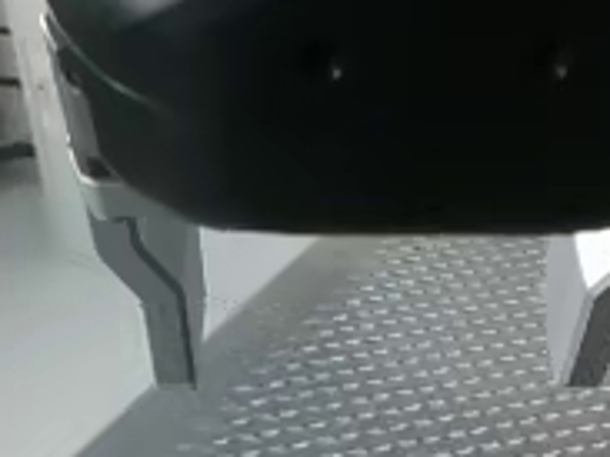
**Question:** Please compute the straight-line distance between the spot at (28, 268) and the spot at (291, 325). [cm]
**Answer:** It's about 150 centimeters.

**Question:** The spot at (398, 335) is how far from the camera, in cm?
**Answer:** Roughly 63 centimeters.

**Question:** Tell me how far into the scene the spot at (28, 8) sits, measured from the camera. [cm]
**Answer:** Roughly 176 centimeters from the viewpoint.

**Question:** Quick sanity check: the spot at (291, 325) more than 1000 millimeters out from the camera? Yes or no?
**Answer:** No

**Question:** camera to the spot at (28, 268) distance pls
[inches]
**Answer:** 80 inches, roughly.

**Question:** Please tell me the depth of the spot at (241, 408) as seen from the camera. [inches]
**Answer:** The spot at (241, 408) sits about 23 inches away.

